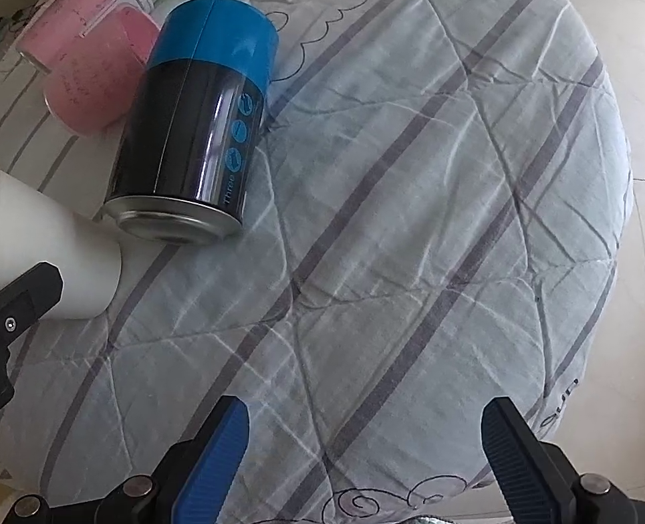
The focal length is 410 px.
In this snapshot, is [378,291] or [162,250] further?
[162,250]

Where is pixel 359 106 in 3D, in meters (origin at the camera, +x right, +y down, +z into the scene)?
(0.017, -0.079, 0.198)

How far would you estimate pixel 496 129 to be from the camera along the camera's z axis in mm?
181

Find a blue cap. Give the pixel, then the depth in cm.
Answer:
[218, 40], 16.4 cm

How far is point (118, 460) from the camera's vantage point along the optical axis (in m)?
0.18

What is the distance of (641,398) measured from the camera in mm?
707

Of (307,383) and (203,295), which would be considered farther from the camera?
(203,295)

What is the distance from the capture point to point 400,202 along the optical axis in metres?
0.18

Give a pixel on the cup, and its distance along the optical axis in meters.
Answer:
[29, 250], 0.130 meters

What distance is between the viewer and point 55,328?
0.21 m

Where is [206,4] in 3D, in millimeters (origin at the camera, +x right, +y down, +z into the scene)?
(-58, -124, 164)

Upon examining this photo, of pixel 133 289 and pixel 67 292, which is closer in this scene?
pixel 67 292

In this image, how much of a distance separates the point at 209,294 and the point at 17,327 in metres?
0.09

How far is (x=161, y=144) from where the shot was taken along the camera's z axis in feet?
0.51

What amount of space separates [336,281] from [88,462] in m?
0.17

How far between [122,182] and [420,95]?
14.6cm

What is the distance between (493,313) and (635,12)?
1560 mm

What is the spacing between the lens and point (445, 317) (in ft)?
0.55

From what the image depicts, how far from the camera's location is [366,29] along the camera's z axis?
0.21 metres
